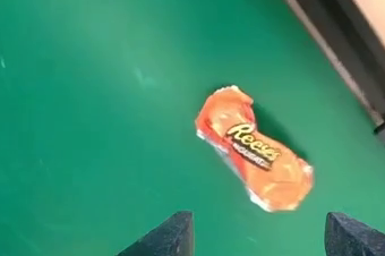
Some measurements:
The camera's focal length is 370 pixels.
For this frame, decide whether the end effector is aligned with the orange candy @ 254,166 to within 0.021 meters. Yes
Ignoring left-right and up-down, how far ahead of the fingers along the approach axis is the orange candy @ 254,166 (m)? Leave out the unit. 0.089
